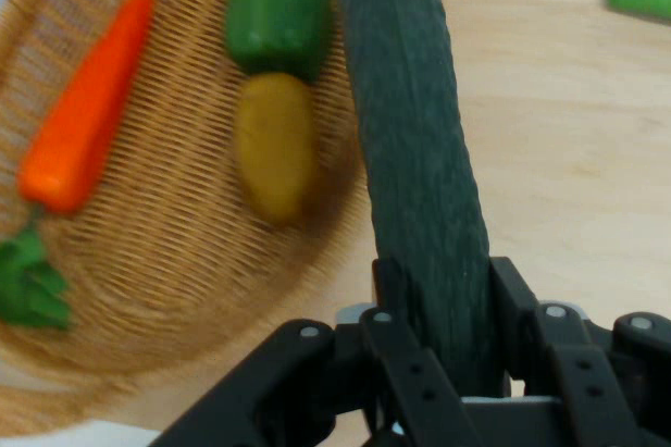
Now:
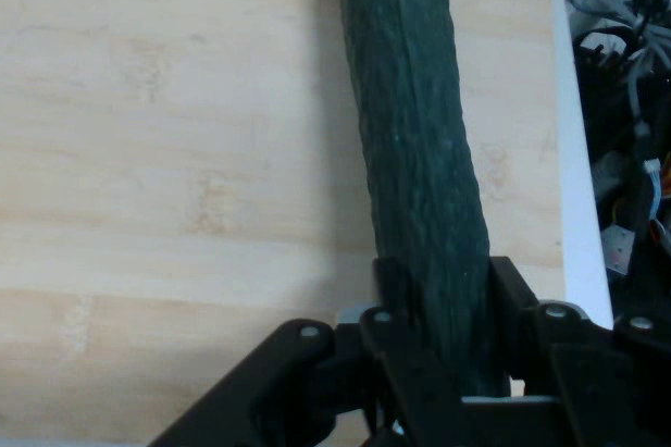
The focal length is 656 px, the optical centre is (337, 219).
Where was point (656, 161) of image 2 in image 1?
out of view
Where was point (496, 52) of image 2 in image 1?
out of view
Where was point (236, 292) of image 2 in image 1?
out of view
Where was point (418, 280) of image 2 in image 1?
moved
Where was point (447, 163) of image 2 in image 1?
moved
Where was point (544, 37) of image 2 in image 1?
out of view
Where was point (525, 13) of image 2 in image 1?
out of view
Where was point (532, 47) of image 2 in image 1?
out of view
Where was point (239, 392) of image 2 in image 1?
on the gripper
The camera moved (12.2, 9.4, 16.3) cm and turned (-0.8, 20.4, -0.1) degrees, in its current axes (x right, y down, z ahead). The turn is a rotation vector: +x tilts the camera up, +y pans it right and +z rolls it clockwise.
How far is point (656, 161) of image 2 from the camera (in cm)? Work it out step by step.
Match in image 1: out of view, so can't triangulate
Estimated depth ≈ 58.8 cm
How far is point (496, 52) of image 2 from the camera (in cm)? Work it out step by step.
Match in image 1: out of view, so can't triangulate
Estimated depth ≈ 27.9 cm
